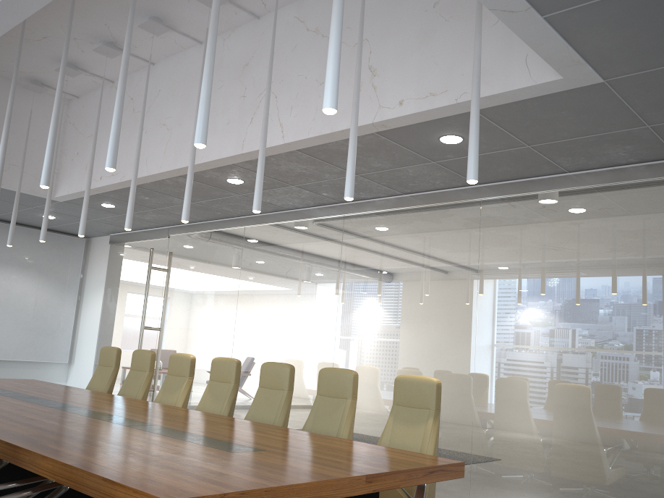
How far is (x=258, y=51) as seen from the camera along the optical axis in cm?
673

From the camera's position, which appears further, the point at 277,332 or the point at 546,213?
the point at 277,332

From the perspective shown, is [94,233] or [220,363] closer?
[220,363]

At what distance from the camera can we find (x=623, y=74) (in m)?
4.30

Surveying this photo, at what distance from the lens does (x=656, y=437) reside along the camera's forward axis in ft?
18.3

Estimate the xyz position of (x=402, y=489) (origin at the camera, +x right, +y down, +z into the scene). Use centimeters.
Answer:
(50, 170, 455)

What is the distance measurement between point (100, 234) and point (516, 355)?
29.3 feet

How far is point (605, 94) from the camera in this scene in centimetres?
462

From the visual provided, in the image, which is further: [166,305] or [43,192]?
[166,305]

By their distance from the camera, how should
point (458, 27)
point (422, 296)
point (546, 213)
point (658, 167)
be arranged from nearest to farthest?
point (458, 27)
point (658, 167)
point (546, 213)
point (422, 296)

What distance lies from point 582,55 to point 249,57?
12.3 feet

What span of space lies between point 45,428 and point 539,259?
15.6 feet

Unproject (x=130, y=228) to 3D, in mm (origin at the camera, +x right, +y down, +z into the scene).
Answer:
(-2086, -213, 6617)

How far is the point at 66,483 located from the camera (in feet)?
10.1

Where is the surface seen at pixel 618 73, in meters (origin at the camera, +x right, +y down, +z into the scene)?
(1.90, -1.17, 4.29)

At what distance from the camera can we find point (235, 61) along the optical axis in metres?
6.97

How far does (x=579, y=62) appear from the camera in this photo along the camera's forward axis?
13.6 feet

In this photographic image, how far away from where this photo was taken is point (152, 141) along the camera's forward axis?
309 inches

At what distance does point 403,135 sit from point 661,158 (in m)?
2.36

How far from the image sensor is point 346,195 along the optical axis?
4.62 meters

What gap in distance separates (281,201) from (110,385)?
3245 mm

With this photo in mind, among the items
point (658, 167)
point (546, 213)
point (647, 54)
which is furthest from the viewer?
point (546, 213)

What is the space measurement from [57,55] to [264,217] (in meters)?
3.47
